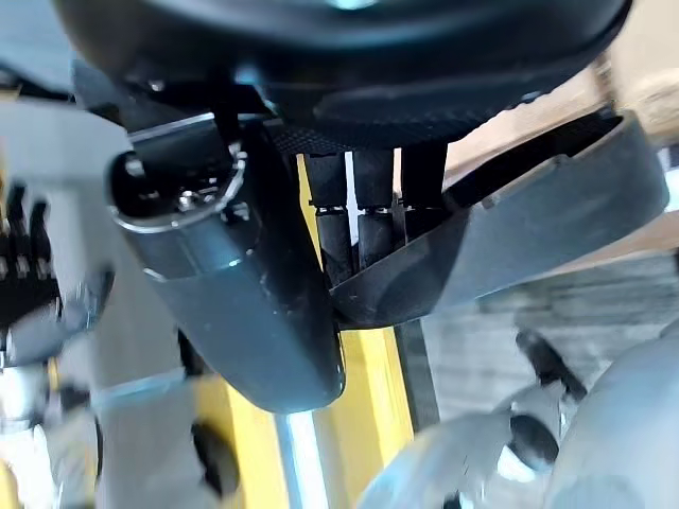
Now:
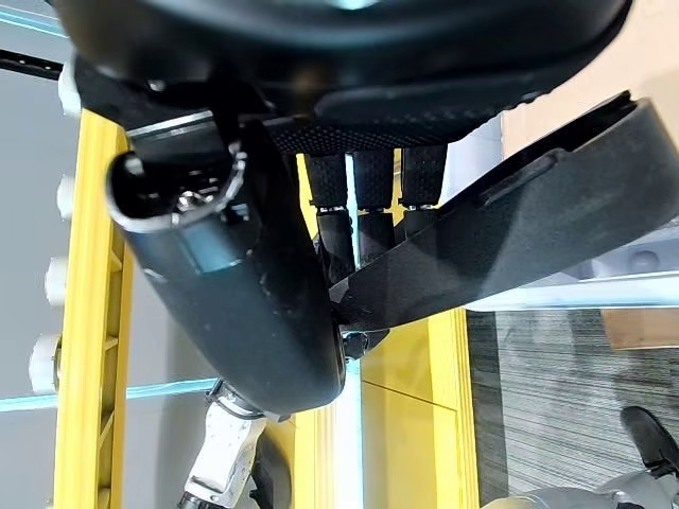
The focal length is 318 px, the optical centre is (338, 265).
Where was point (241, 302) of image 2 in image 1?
on the gripper
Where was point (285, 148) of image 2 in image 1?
on the gripper
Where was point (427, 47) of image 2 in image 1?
on the gripper
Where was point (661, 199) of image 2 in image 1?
on the gripper
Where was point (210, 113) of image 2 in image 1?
on the gripper
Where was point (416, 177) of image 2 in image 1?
on the gripper
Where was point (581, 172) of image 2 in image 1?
on the gripper
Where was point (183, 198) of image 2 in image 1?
on the gripper
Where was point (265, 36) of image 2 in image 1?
on the gripper
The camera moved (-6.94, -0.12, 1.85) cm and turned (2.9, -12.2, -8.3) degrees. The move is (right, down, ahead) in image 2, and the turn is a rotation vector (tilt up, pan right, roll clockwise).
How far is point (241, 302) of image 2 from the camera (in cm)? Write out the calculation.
In image 1: it moves with the camera, so can't triangulate
Depth ≈ 6.2 cm
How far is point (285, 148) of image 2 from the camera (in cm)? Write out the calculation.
In image 1: it moves with the camera, so can't triangulate
Depth ≈ 7.4 cm
